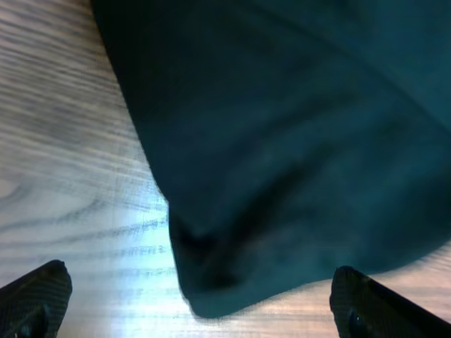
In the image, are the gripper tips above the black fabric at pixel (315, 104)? No.
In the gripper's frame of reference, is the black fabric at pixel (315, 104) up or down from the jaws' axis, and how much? In gripper coordinates, the vertical correction needed to align with the black fabric at pixel (315, 104) is 4.1cm up.
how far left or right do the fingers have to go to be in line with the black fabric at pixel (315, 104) The left/right gap between the gripper fingers and the black fabric at pixel (315, 104) measures 4.7cm to the right.
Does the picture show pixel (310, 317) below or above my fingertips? Pixel (310, 317) appears below the fingertips in the picture.
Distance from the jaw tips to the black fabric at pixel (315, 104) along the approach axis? The forward offset of the black fabric at pixel (315, 104) from the gripper's fingertips along the gripper's pointing direction is 5.3cm.
